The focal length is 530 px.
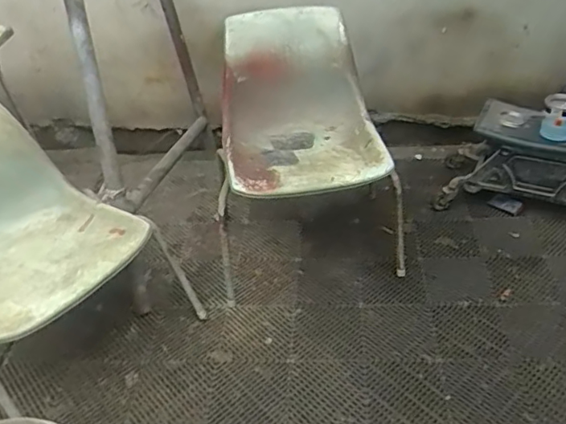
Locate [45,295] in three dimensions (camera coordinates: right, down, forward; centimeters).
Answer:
(-53.5, 18.8, 124.3)

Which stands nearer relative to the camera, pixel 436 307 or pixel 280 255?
pixel 436 307

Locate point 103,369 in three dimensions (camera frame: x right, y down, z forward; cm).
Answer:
(-48.2, 42.5, 147.0)

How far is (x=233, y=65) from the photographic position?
1.503m

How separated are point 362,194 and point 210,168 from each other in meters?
0.669

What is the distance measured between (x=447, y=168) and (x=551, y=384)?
965 mm

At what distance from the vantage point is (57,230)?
1503 millimetres

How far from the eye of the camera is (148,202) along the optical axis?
2.066 meters

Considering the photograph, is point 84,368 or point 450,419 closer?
point 450,419

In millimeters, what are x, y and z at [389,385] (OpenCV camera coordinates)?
(276, 448, 1364)

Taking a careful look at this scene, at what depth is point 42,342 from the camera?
1.561 metres

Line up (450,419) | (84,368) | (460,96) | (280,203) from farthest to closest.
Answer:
(460,96) > (280,203) > (84,368) > (450,419)

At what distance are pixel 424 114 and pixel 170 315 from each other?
57.95 inches

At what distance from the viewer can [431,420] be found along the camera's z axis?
1274 millimetres

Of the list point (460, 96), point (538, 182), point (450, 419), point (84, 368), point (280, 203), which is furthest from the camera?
point (460, 96)

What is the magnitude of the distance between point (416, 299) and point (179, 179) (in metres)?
1.079

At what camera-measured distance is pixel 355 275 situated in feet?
5.479

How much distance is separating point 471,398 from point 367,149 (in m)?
0.710

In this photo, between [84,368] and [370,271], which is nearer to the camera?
[84,368]

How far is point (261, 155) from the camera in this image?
155.3 cm

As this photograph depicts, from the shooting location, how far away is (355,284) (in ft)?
5.389

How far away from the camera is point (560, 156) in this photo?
5.187ft

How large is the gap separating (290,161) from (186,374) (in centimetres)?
64.9
